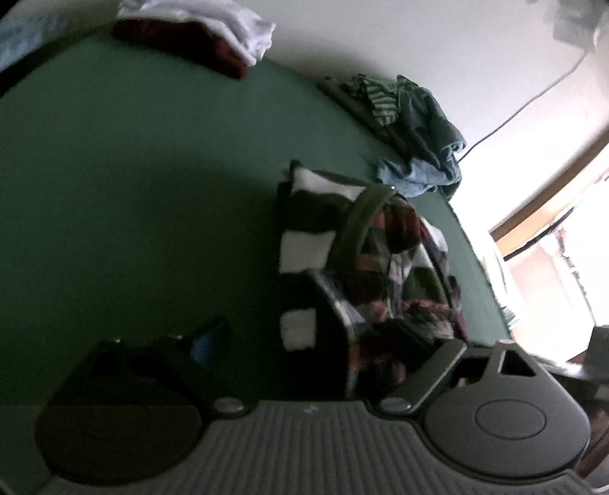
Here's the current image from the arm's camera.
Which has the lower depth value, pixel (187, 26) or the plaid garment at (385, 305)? the plaid garment at (385, 305)
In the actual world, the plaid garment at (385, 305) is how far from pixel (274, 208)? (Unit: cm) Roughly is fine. 14 cm
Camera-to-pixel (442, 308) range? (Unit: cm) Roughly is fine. 21 cm
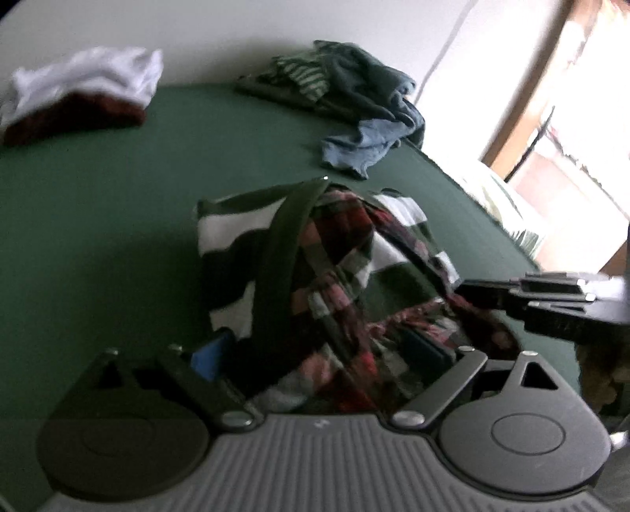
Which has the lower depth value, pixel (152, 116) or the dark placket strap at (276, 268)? the dark placket strap at (276, 268)
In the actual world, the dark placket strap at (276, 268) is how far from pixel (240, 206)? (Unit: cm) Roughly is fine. 5 cm
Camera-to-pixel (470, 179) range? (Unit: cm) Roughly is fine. 90 cm
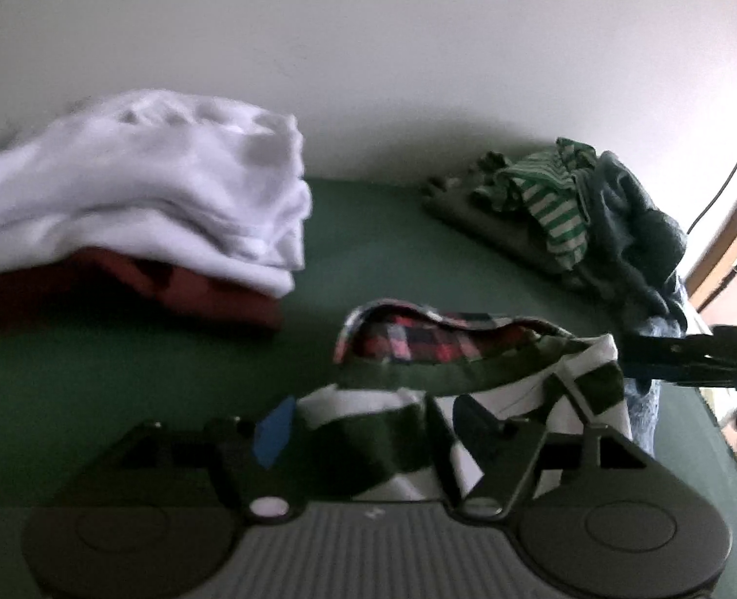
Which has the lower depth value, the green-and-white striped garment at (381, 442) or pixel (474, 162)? the green-and-white striped garment at (381, 442)
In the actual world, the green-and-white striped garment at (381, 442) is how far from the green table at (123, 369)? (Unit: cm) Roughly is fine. 14 cm
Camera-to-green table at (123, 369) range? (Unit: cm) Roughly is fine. 17 cm
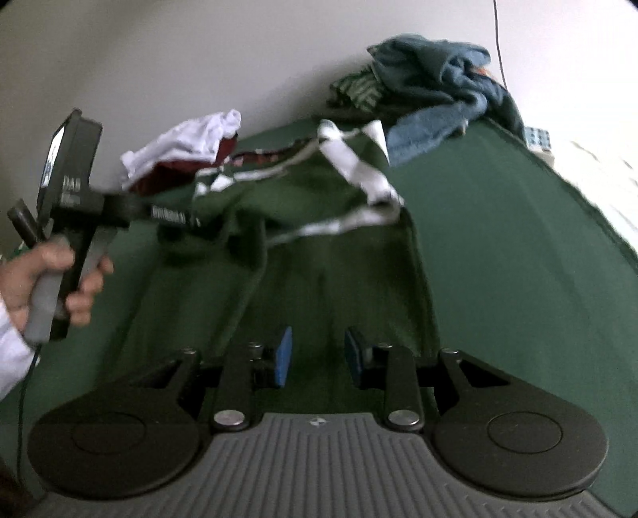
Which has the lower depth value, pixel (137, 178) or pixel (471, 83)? pixel (471, 83)
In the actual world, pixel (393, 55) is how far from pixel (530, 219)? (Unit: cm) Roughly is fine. 38 cm
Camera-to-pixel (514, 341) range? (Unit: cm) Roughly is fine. 14 cm
